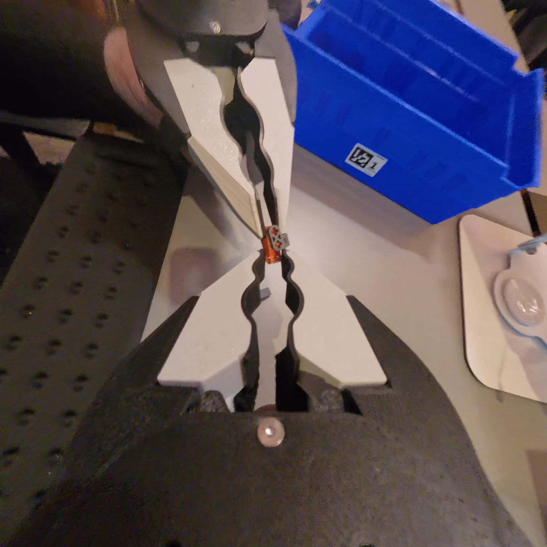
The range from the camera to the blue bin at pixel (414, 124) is 0.21 m.
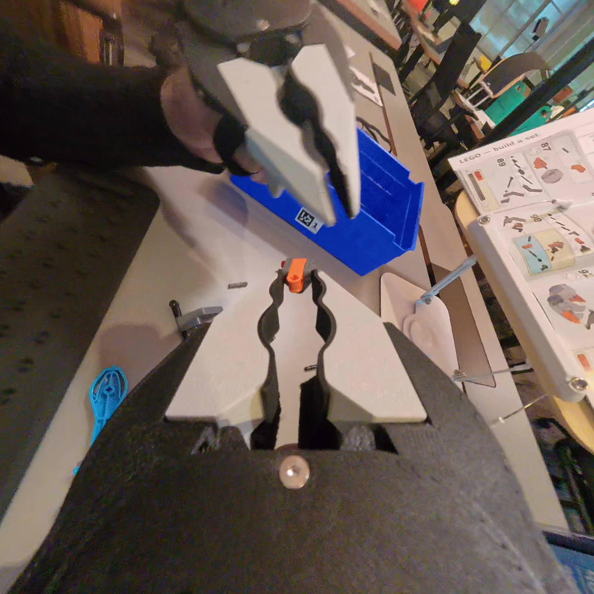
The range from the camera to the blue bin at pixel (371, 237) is 0.36 m.
